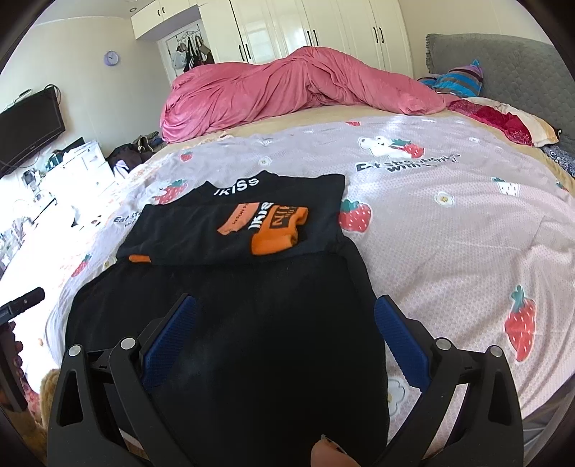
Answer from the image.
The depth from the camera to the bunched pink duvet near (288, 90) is 991 mm.
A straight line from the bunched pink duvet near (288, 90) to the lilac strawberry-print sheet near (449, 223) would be 1097 mm long.
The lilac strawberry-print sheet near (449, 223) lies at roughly 224 mm from the camera.
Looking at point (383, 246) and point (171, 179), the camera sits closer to point (383, 246).
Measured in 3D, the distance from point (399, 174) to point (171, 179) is 576 mm.
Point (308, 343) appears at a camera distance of 153 mm.
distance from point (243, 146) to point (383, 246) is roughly 533 mm
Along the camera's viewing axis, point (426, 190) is 281 mm out.
